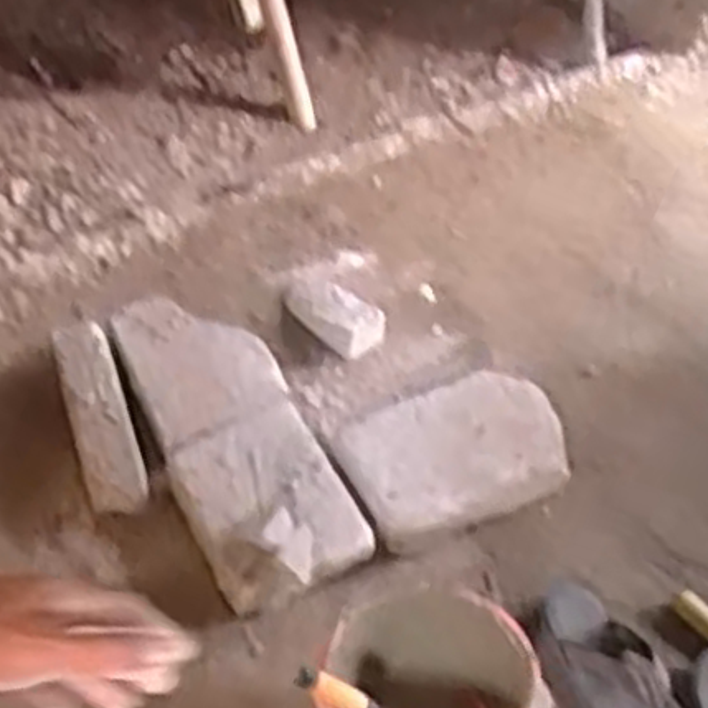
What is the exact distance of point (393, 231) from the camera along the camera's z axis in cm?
206.4

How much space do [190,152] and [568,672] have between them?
4.440ft

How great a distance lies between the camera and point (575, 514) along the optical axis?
1714mm

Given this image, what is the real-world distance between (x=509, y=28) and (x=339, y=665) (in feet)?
5.867

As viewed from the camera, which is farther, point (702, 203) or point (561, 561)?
point (702, 203)

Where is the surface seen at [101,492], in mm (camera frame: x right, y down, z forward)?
(-361, 198, 1624)

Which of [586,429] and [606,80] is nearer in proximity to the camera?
[586,429]

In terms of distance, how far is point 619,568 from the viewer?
161.4cm

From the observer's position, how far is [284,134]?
2.408 meters

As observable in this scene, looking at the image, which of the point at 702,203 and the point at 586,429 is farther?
the point at 702,203

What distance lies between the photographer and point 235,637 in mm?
1530

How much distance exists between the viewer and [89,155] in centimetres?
236.0

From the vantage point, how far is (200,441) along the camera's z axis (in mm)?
1716

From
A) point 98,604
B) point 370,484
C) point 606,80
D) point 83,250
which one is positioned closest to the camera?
point 98,604

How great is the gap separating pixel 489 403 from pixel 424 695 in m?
0.480

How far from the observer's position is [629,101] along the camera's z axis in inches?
100.13

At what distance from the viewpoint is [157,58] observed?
8.716 feet

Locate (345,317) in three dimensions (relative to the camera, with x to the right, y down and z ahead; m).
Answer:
(-0.013, -0.059, 1.873)

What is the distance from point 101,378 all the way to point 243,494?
0.967 ft

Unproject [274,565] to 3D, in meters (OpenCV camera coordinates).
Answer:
(-0.103, 0.274, 1.474)

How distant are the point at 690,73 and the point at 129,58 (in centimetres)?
126.4

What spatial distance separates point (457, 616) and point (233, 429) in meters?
0.496

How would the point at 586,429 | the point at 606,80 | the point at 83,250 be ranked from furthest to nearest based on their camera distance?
the point at 606,80 > the point at 83,250 > the point at 586,429
